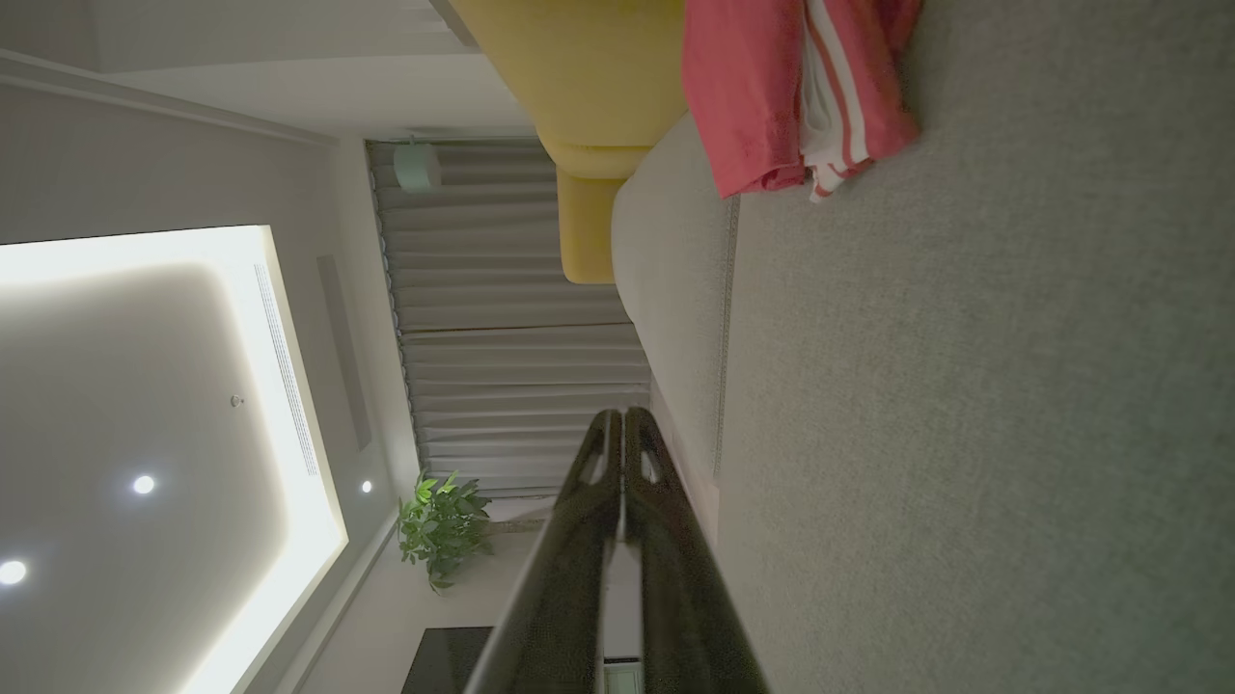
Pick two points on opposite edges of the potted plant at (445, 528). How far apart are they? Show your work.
Actual size ≈ 57.9 cm
Edge pixels: (416, 491), (468, 557)
Apparent size = √((468 − 416)² + (557 − 491)²) = 84 px
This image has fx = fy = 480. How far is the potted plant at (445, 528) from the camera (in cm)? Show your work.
Depth = focal length × actual size ÷ apparent size = 480 × 57.9 ÷ 84 = 330.9 cm
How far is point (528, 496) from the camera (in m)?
4.019
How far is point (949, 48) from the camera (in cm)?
14.5
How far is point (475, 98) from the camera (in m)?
2.026
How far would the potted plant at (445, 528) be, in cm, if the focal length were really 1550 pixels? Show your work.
Depth = focal length × actual size ÷ apparent size = 1550 × 57.9 ÷ 84 = 1068.4 cm
